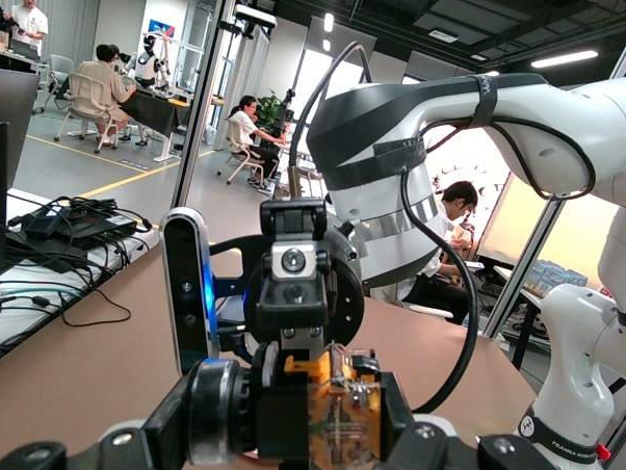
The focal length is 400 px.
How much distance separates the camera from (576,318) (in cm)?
71.1

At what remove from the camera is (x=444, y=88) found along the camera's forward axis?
38.3 centimetres

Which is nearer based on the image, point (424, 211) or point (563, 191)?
point (424, 211)

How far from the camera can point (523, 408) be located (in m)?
1.073

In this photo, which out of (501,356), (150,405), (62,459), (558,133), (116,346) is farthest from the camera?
(501,356)

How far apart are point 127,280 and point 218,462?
1027 millimetres

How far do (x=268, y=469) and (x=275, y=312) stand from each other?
0.616 m

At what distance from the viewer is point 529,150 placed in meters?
0.427

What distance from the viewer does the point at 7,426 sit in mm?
573

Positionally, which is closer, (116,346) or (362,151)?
(362,151)

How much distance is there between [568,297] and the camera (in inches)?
29.71

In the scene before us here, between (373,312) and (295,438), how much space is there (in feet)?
4.127

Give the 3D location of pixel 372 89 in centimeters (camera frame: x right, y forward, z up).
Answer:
(5.5, 37.2, 13.4)

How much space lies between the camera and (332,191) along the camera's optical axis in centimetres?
39.5

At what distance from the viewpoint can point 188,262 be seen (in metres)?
0.235

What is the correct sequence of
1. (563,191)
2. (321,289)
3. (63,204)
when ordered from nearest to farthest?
(321,289) < (563,191) < (63,204)

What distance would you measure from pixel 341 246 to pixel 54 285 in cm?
90.3

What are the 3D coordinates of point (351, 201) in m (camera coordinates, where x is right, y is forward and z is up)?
(0.037, 0.379, 0.032)

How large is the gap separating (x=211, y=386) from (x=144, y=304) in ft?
3.023

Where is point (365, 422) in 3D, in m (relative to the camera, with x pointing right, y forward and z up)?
(0.017, 0.133, -0.062)

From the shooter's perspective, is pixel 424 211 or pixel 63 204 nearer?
pixel 424 211

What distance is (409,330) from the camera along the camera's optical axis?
4.330 feet

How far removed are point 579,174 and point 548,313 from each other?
452mm
